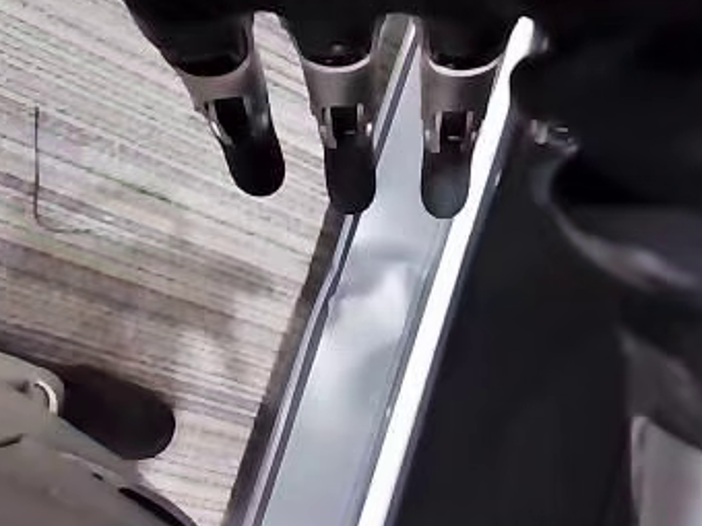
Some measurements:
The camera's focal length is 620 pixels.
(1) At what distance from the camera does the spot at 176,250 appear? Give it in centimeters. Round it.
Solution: 61 cm.
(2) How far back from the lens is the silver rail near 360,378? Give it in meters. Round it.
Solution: 0.51 m.
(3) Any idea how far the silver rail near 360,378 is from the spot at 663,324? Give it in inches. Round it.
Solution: 18 in.
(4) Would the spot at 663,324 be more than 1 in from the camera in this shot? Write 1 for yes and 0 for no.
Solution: 1
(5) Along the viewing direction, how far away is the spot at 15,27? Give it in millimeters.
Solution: 595 mm.
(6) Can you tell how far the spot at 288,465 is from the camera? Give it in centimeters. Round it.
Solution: 48 cm.
